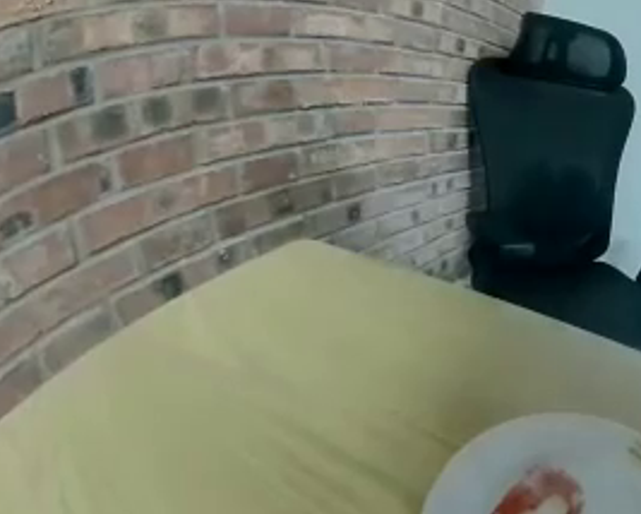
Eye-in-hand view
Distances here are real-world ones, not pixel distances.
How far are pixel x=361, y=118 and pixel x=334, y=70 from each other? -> about 11.1 cm
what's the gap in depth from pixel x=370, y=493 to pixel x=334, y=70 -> about 54.9 cm
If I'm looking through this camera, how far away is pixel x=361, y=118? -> about 77.7 cm
